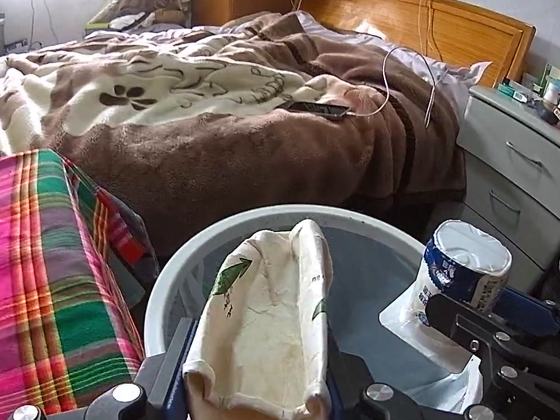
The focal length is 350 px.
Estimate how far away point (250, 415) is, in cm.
8.6
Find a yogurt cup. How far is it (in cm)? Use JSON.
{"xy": [464, 270], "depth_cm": 13.9}
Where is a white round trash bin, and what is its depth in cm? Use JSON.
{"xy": [170, 270], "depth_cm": 23.0}
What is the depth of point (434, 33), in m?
1.03
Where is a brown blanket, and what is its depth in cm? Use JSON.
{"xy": [204, 106], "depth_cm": 65.8}
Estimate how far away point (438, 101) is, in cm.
72.3
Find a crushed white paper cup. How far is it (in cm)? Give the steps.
Pixel: (266, 326)
Opposite edges: (193, 339), (327, 343)
Span in the image = √((327 − 193)² + (343 − 339)²) = 134 px
True span ≈ 3.8 cm
Depth = focal length × true span / span in the image = 350 × 3.8 / 134 = 9.9 cm
